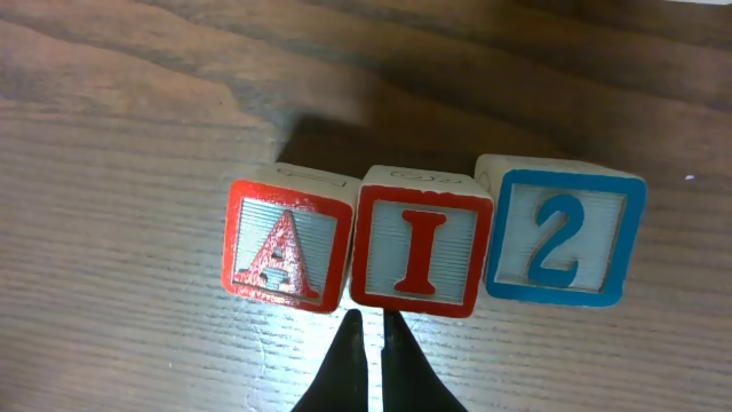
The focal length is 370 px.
<question>dist the block @ (286,247) to the surface at (188,309)? Use a full sentence.</question>
<answer>The vector from the block @ (286,247) to the surface at (188,309) has a length of 65 millimeters.</answer>
<question>I want to know how far the block @ (286,247) is from the camera. Use a full sentence.</question>
<answer>From the lens, the block @ (286,247) is about 86 millimeters away.</answer>
<question>Which is at less depth: the surface at (188,309) or the surface at (493,61)? Use a full sentence.</question>
<answer>Looking at the surface at (188,309) and the surface at (493,61), the camera sits closer to the surface at (493,61).</answer>
